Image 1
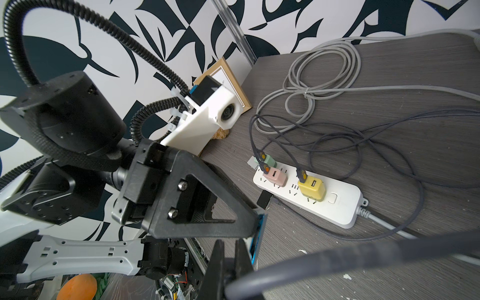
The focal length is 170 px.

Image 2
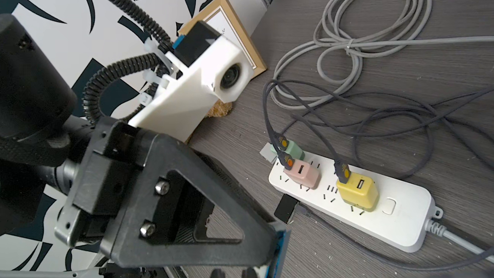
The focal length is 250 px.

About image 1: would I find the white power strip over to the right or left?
right
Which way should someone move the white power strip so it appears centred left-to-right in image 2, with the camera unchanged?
left
